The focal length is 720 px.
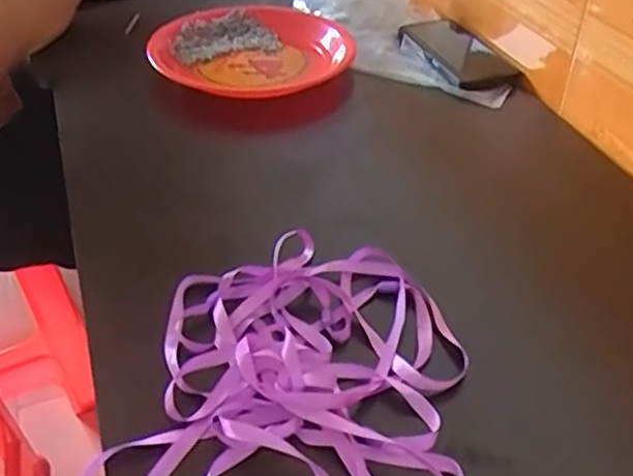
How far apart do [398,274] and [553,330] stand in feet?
0.929

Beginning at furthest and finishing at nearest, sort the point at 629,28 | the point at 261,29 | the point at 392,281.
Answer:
the point at 261,29 → the point at 629,28 → the point at 392,281

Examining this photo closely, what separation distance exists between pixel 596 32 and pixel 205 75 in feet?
1.376

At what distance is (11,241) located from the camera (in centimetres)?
110.9

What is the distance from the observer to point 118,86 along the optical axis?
0.746 meters

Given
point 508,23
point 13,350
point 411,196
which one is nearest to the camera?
point 411,196

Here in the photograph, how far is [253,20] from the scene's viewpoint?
36.14 inches

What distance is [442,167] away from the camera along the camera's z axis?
2.546ft

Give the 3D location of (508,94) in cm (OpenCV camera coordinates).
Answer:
(21.6, -16.1, 80.8)

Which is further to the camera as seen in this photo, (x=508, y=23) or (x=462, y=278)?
(x=508, y=23)

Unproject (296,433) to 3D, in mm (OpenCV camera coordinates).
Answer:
(-12, 118, 436)

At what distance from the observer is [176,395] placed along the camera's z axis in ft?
1.520

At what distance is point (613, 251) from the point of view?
761mm

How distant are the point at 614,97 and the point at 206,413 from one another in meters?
0.515

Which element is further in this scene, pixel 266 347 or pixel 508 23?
pixel 508 23

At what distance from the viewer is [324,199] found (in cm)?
70.4

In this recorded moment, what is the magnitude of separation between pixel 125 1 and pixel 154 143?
34.8cm

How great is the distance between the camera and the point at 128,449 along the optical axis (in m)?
0.432

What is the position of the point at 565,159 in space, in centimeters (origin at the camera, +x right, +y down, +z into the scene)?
(27.3, -8.6, 79.0)

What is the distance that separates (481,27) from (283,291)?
2.278 ft

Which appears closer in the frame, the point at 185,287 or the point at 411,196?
the point at 185,287

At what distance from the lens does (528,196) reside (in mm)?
785

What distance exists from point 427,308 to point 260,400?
140mm
